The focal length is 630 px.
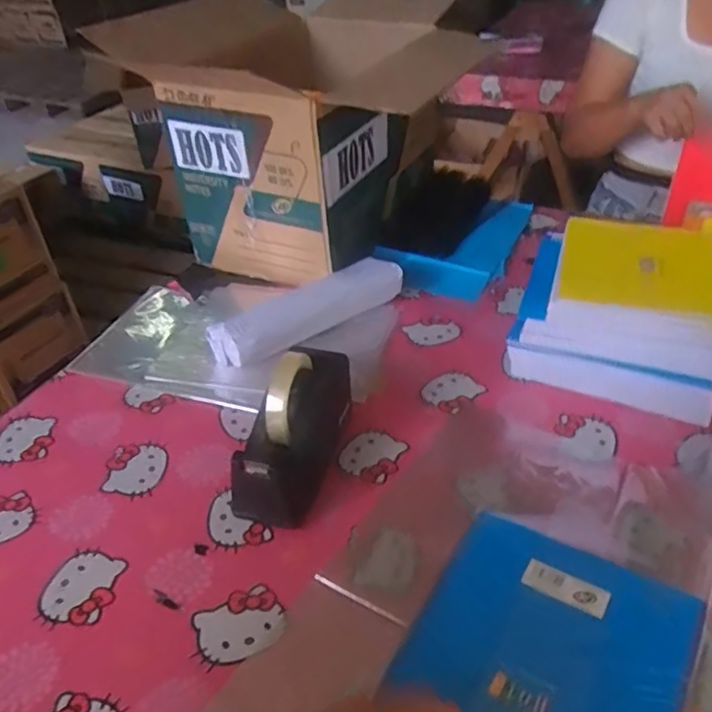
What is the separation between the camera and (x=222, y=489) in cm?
71.6

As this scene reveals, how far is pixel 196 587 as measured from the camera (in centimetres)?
61.6

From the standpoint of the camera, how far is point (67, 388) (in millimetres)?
886

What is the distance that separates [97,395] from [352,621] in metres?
0.491

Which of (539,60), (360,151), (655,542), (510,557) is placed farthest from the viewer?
(539,60)

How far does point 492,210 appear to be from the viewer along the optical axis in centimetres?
127.4

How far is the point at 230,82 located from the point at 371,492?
0.706 metres

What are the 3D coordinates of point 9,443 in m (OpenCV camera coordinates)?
(-0.433, 0.111, 0.800)

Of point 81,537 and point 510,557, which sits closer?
point 510,557

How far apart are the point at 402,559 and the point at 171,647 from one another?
0.770ft

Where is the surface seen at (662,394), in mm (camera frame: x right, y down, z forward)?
(383, 49, 778)

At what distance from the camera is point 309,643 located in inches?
22.22

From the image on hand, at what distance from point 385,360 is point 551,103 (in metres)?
1.651

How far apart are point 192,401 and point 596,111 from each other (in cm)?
90.7

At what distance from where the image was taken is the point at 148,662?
556 mm

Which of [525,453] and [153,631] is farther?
[525,453]

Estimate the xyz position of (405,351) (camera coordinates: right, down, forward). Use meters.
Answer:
(0.074, -0.005, 0.930)

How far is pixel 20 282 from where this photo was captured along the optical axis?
6.654 feet

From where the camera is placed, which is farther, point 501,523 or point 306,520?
point 306,520

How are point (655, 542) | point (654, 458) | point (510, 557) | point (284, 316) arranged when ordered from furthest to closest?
point (284, 316) → point (654, 458) → point (655, 542) → point (510, 557)

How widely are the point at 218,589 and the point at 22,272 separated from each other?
172.8cm

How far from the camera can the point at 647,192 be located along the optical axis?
48.02 inches

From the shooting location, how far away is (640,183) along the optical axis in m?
1.247
